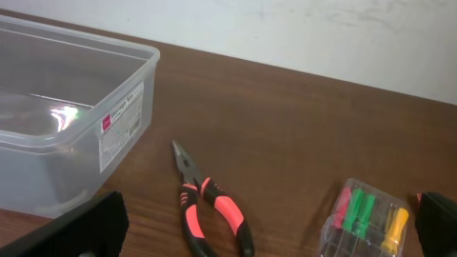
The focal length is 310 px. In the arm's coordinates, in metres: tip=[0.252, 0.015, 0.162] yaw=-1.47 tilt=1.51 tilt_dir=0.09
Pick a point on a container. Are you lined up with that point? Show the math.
Container: pixel (61, 80)
Spot straight below the gripper: below the image
Error right in the image: about -0.247 m
Error up in the image: about 0.285 m
Image right, in the arm's axes = (cos(yaw), sin(yaw)) = (cos(-1.47), sin(-1.47)) = (0.101, -0.995)
Image up, in the arm's axes = (-sin(yaw), cos(yaw)) = (0.995, 0.101)
Move = error right * image right + error up * image up = -0.247 * (0.101, -0.995) + 0.285 * (0.995, 0.101) = (0.259, 0.275) m
New position = tip + move = (0.252, 0.015) + (0.259, 0.275) = (0.511, 0.290) m
Length of the move = sqrt(0.259^2 + 0.275^2) = 0.378 m
Lined up (within 0.02 m)? 0.378 >= 0.02, so no
